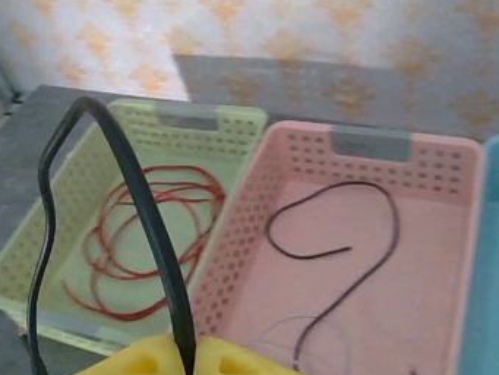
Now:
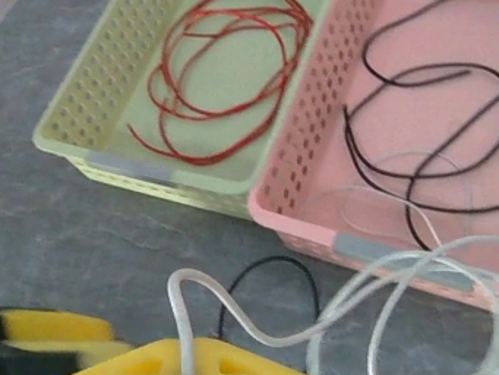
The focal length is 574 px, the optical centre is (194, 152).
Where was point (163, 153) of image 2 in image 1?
[92, 308]
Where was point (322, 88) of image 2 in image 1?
[230, 258]
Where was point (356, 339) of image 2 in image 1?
out of view
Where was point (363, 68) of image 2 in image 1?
[266, 240]
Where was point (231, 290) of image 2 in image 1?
out of view
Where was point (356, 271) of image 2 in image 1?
out of view
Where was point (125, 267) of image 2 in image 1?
out of view
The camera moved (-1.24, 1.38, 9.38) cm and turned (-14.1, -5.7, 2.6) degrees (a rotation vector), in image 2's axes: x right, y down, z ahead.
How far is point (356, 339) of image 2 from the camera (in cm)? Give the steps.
In image 1: out of view, so can't triangulate
Estimated depth ≈ 39.4 cm
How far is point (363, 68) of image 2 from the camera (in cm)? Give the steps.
In image 1: (266, 240)
Lens distortion: small
Without the rotation = (266, 240) rotated by (14.1, 5.7, -2.6) degrees = (325, 93)
Disparity in x = 325 - 363 = -38 px
Pixels from centre = 325 - 194 = 131 px
Depth = (focal length · move right - pixels from centre · move ahead) / disparity = (574 · (-1.24) - 131 · 9.38) / (-38) = (-711.76 - 1228.78) / (-38) = -1940.54 / (-38) = 51.1 cm
